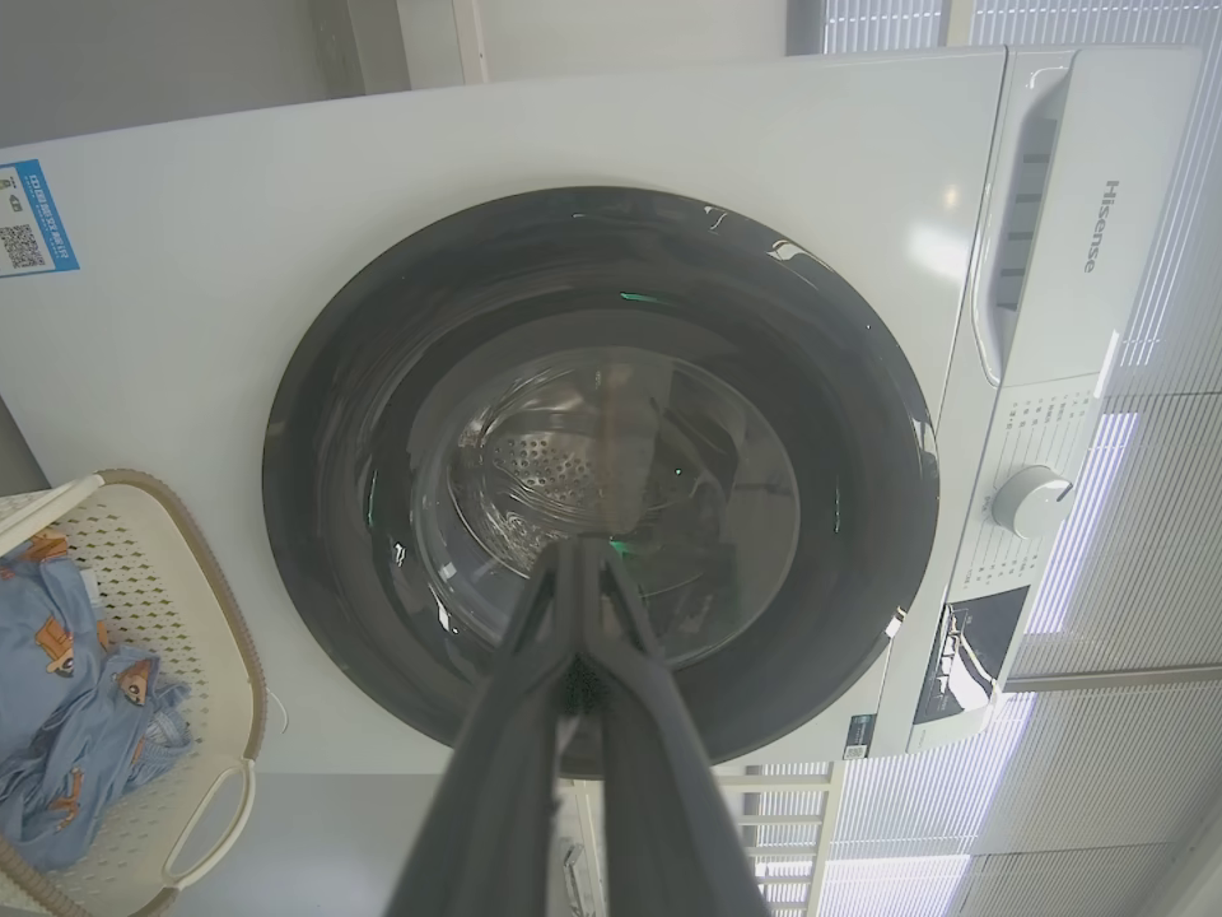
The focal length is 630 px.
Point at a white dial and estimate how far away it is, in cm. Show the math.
Pixel: (1030, 499)
Opposite edges: (1014, 533), (1052, 469)
Span in the image = sqrt((1052 - 1014)^2 + (533 - 469)^2) = 74 px
Actual span ≈ 5.1 cm
Depth = focal length * actual span / span in the image = 630 * 5.1 / 74 = 43.4 cm
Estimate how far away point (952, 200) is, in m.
0.355
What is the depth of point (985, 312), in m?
0.386
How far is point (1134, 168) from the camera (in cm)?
34.9
